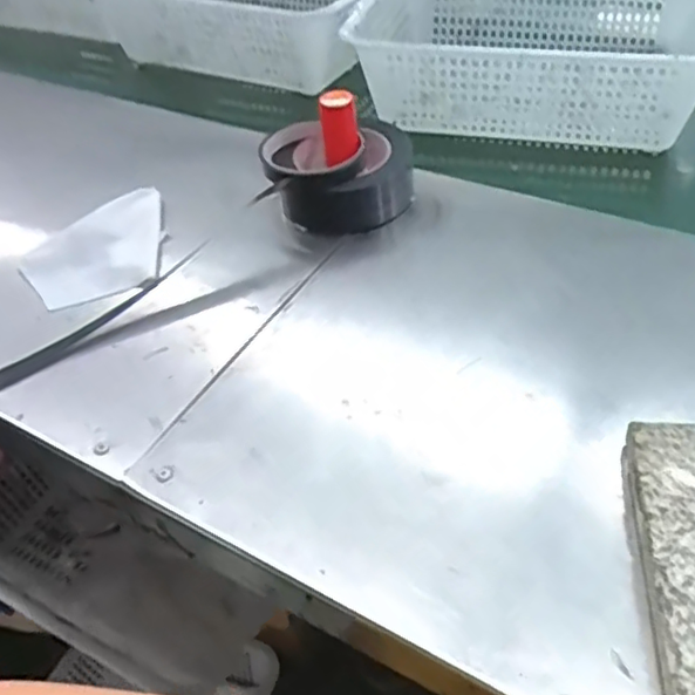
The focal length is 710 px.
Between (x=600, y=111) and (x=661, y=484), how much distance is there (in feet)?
1.507

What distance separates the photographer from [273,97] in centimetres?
92.2

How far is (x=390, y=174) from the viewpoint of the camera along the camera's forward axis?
60.8 centimetres

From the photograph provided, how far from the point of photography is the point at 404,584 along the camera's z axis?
1.296 ft

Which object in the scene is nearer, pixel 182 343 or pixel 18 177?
pixel 182 343

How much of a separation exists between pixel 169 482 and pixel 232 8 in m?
0.625

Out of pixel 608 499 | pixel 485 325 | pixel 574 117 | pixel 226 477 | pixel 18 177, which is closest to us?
pixel 608 499

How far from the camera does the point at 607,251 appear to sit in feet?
1.818

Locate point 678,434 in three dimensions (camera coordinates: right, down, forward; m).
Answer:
(0.196, 0.052, 0.416)

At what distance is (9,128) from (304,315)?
1.847 feet

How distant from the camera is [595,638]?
1.191 ft

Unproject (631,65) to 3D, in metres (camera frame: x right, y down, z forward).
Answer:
(0.272, -0.271, 0.661)

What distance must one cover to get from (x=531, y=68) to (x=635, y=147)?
0.152m

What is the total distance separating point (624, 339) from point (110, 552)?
0.636m

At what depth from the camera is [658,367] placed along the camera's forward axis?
0.486m

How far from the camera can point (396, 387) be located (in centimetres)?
48.3

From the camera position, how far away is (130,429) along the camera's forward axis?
492 millimetres

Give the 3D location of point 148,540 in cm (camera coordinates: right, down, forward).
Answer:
(-23.0, 22.4, 83.6)

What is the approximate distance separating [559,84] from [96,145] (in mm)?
604

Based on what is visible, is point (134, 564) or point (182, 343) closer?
point (182, 343)

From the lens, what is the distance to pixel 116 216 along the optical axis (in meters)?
0.634

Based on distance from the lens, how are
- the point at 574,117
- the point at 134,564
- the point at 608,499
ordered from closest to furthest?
the point at 608,499
the point at 574,117
the point at 134,564
